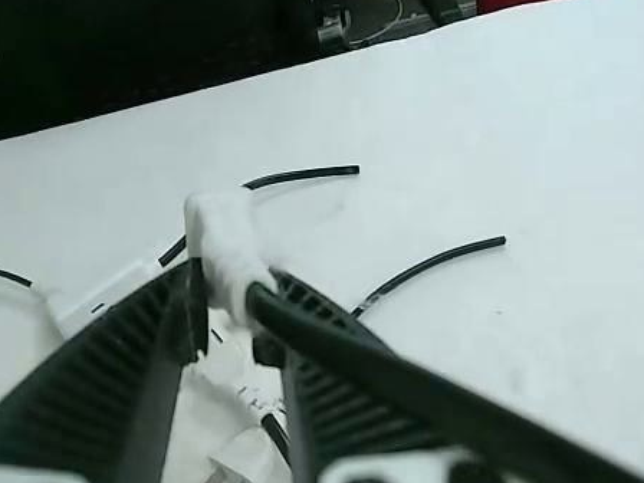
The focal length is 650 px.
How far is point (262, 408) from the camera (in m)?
0.256
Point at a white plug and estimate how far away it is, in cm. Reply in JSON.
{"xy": [71, 311], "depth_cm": 29.0}
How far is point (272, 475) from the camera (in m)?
0.246
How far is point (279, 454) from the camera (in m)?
0.250
